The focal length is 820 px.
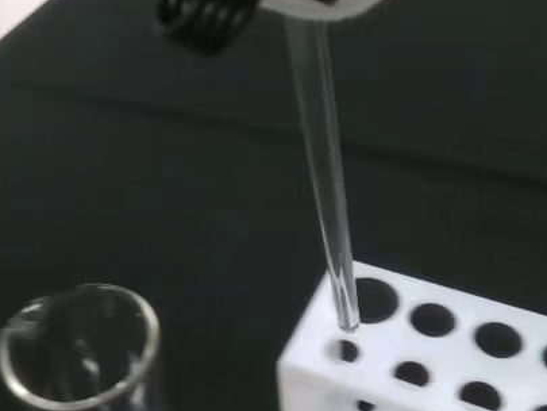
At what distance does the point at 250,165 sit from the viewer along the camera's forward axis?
604 mm

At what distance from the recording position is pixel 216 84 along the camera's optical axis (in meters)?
0.687

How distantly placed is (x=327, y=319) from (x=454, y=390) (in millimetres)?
63

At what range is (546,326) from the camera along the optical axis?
37.6 centimetres

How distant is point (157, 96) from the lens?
67.9 cm

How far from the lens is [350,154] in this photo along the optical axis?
1.992 feet

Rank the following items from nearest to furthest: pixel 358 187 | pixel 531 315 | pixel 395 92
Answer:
1. pixel 531 315
2. pixel 358 187
3. pixel 395 92

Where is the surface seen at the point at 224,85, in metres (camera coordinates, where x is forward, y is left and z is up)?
(0.685, 0.041, 0.100)

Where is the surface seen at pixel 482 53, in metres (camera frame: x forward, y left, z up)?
(0.700, -0.176, 0.128)

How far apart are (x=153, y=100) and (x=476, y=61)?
27.0 centimetres

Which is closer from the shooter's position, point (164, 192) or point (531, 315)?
point (531, 315)

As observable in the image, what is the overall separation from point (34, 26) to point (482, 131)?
0.431 m

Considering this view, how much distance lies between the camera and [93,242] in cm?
55.3

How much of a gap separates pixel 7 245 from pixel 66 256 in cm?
4.5

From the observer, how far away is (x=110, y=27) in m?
0.769

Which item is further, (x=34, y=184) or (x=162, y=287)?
(x=34, y=184)

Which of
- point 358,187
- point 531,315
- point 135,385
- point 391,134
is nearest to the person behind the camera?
point 135,385

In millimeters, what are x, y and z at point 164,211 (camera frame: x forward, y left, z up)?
(572, 76, -4)

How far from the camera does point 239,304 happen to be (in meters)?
0.504

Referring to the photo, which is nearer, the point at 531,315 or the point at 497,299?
the point at 531,315

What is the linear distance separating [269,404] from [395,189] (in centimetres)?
19.3

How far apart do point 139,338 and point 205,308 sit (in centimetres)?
12.3

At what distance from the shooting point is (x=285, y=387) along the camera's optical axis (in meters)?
0.373
